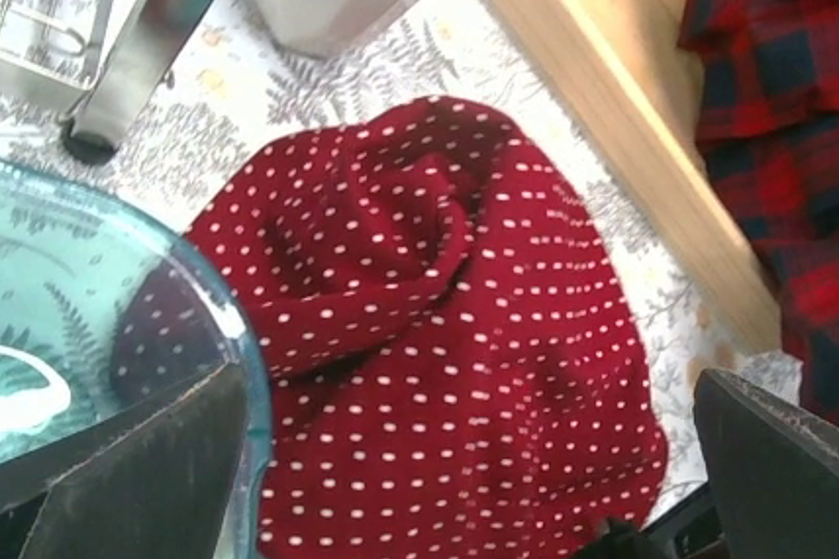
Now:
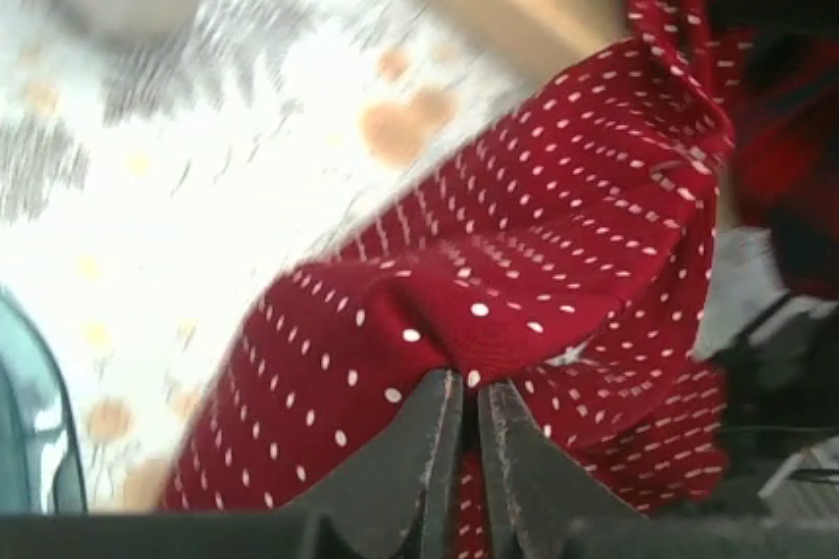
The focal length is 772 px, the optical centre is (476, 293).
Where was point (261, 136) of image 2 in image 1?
hidden
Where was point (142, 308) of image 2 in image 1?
hidden
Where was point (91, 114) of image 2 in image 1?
[257, 110]
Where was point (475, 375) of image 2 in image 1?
moved
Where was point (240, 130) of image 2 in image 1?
hidden
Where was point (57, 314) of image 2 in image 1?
hidden
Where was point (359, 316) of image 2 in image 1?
moved
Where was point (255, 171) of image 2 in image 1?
hidden
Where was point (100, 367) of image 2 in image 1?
hidden
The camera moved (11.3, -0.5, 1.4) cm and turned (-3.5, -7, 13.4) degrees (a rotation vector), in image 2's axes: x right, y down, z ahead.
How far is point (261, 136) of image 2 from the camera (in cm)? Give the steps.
Same point in image 1: hidden, so can't triangulate
Depth ≈ 44.2 cm
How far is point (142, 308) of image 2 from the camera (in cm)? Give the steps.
Same point in image 1: hidden, so can't triangulate
Depth ≈ 37.5 cm
